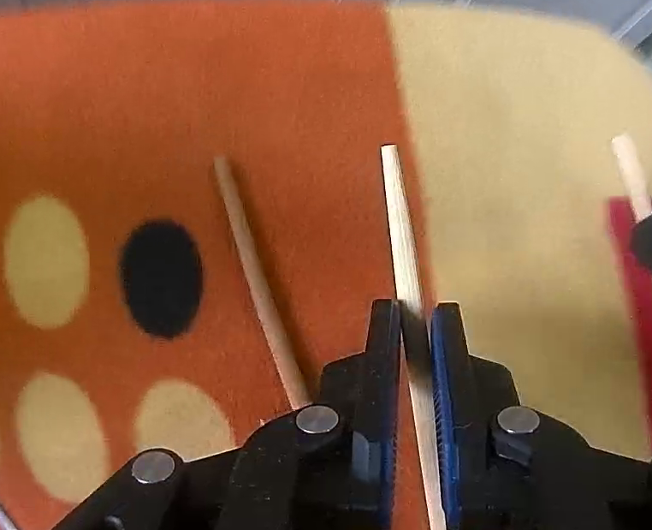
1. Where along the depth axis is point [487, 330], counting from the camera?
About 17.8 centimeters.
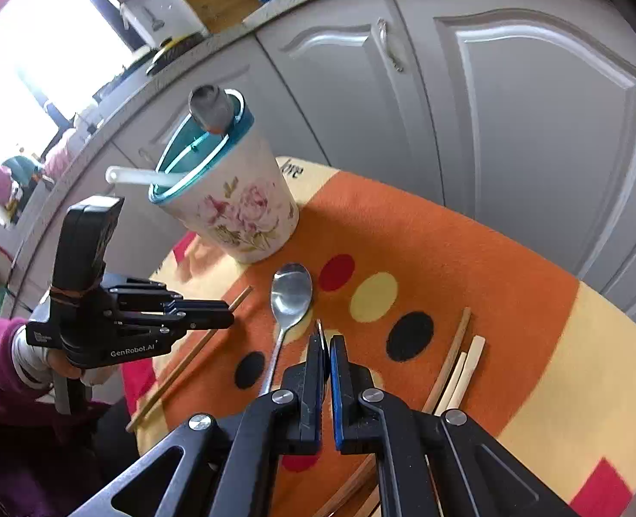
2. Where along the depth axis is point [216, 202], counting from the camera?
About 19.3 centimeters.
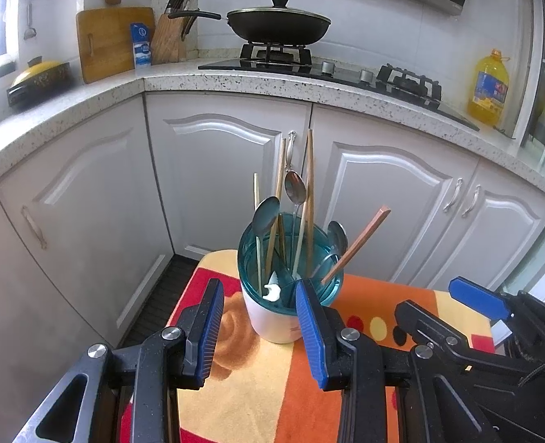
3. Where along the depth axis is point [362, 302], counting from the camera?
About 38.1 centimeters.
